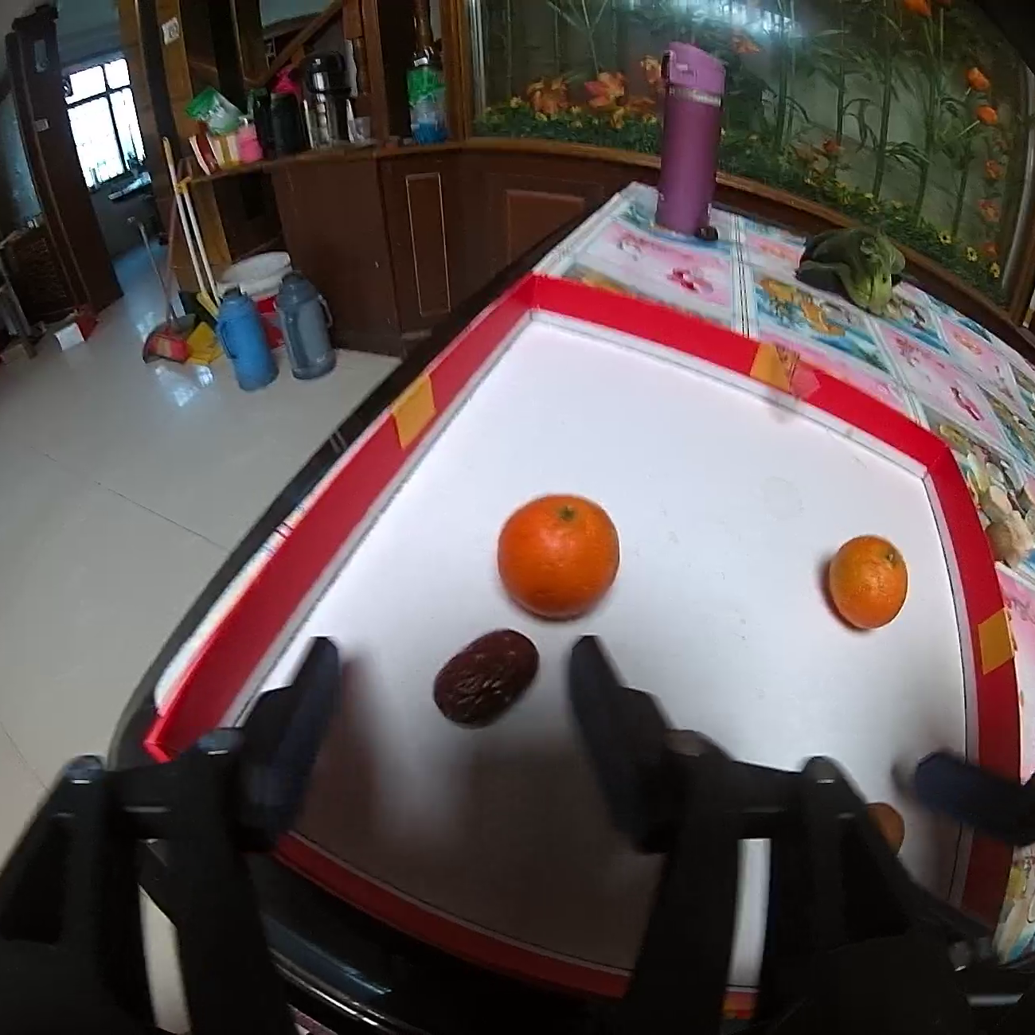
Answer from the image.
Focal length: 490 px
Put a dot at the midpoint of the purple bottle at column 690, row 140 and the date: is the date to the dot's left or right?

Left.

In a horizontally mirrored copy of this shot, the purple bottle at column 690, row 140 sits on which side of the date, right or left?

Left.

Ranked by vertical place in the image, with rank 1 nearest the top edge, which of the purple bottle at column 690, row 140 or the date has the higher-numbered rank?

The date.

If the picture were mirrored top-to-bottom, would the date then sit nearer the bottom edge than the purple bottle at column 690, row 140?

No.

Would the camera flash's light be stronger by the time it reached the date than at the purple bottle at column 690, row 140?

Yes.

